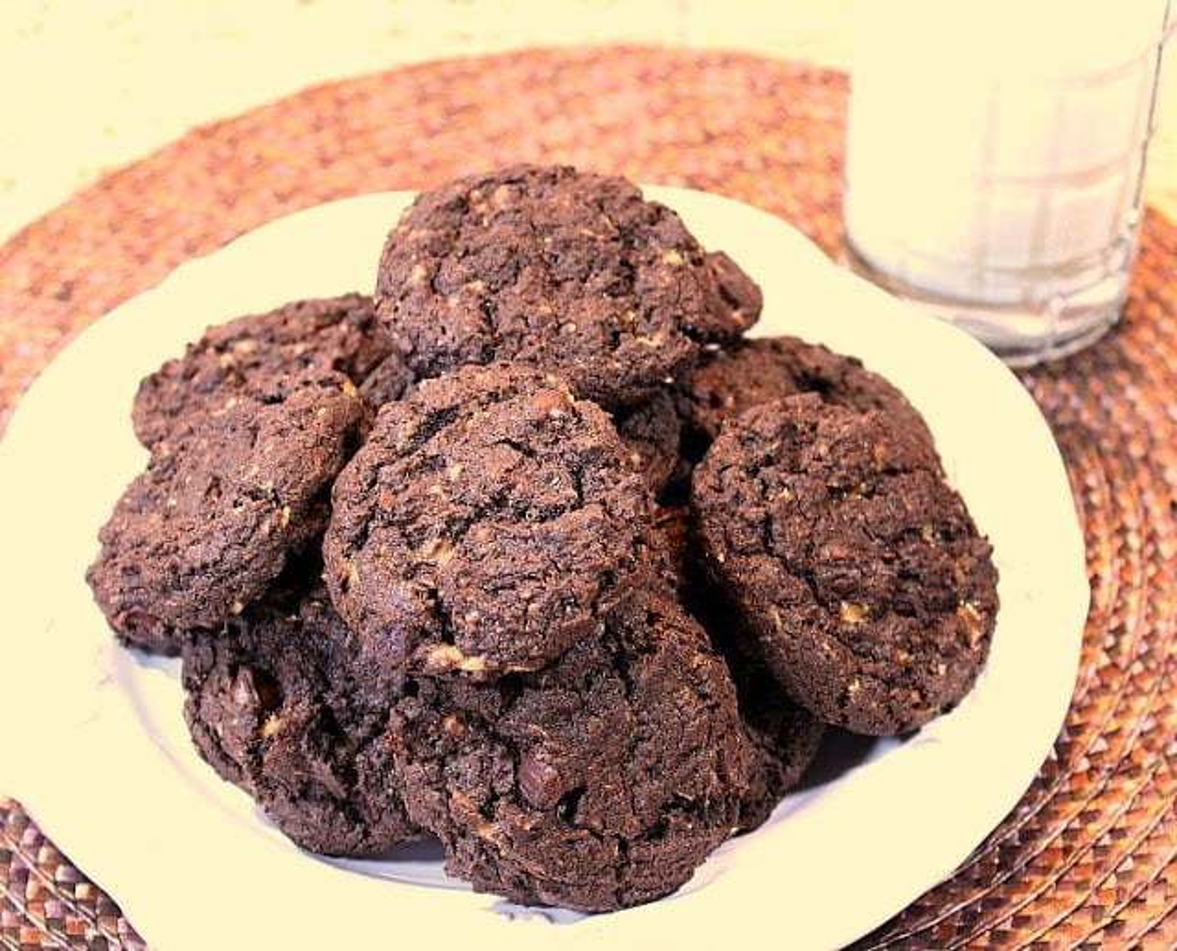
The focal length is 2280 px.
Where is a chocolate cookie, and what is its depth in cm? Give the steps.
Location: (552, 280)
Edge pixels: (383, 258), (751, 317)
Span in pixels = √((751 − 383)² + (317 − 258)²) = 373 px
Real span ≈ 7.4 cm
Depth = focal length × real span ÷ span in pixels = 2280 × 7.4 ÷ 373 = 45.2 cm
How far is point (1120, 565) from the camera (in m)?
0.532
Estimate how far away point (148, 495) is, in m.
0.457
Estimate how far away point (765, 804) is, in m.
0.441
